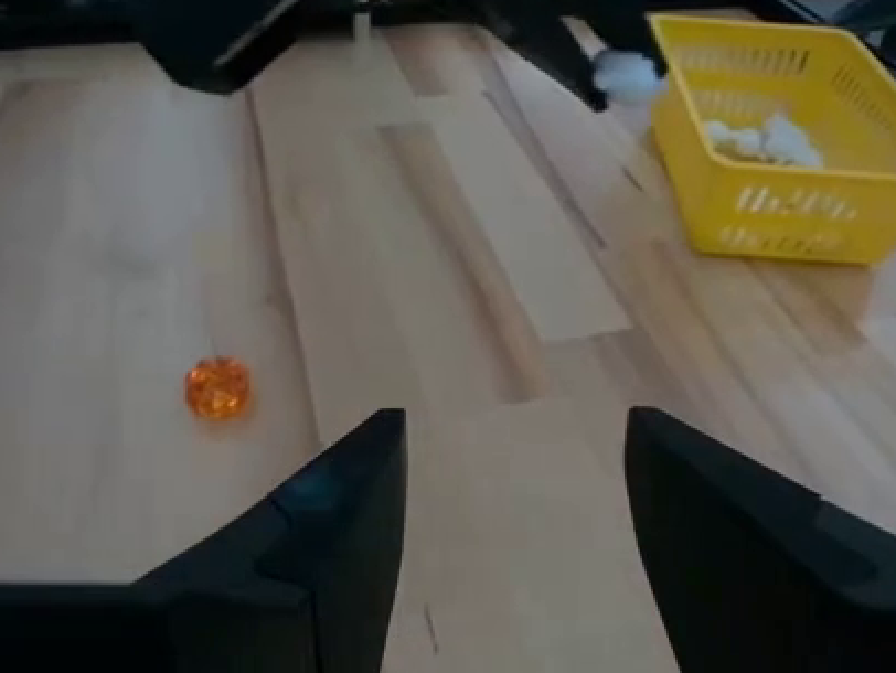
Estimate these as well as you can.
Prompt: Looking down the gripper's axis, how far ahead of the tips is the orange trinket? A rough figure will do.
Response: Along where the gripper points, the separation between its tips and the orange trinket is 131 mm.

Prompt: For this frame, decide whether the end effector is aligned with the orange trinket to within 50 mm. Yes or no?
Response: No.

